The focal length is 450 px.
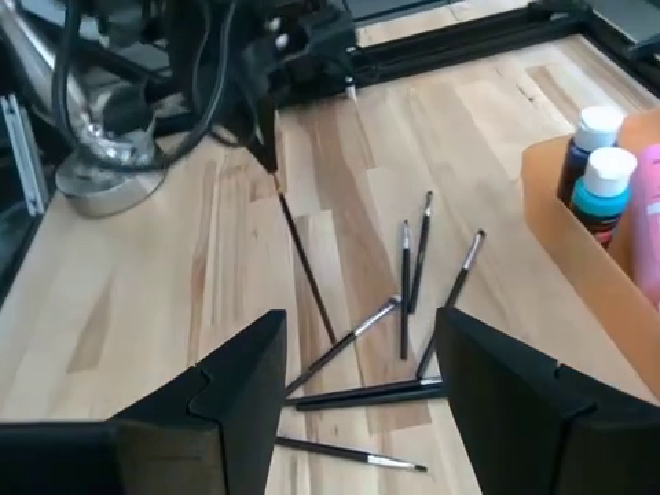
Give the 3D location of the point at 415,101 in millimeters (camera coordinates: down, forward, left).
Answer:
(-182, 553, -106)

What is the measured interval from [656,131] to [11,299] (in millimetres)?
635

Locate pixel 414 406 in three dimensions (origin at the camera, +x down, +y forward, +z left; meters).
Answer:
(0.111, 0.312, -0.059)

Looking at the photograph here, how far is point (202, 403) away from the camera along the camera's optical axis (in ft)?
0.20

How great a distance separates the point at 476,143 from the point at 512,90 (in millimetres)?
109

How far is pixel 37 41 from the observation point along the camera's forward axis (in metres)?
0.42

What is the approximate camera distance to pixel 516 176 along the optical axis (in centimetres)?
43.7

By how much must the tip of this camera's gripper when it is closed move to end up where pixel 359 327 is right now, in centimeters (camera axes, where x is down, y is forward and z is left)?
(4.6, 25.0, -1.4)

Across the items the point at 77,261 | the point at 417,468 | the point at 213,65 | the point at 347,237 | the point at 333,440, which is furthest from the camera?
the point at 77,261

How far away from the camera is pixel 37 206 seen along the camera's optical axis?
0.56 metres

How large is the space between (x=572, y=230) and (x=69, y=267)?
486 mm

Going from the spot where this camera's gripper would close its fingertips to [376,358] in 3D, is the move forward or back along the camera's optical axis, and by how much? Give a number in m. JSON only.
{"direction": "forward", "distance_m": 0.233}

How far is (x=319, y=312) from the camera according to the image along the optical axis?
0.38 meters

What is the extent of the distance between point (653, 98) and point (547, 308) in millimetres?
300

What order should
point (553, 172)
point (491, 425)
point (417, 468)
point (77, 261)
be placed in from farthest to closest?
1. point (77, 261)
2. point (553, 172)
3. point (417, 468)
4. point (491, 425)

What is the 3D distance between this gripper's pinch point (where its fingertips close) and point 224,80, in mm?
194

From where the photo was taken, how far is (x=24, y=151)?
0.56 m

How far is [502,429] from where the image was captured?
7.5 centimetres

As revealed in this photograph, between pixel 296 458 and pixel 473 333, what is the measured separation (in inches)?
10.10

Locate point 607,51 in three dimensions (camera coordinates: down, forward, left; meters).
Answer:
(-0.236, 0.534, -0.333)

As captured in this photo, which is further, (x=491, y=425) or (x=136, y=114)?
(x=136, y=114)

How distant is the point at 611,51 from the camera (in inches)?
20.74

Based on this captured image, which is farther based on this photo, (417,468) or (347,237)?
(347,237)

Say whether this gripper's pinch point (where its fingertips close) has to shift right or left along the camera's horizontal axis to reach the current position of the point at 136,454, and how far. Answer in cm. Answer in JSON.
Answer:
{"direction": "left", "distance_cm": 2.6}

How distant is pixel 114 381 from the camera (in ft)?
1.23

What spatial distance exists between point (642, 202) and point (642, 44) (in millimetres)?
263

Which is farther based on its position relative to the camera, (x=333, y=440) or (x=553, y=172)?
(x=553, y=172)
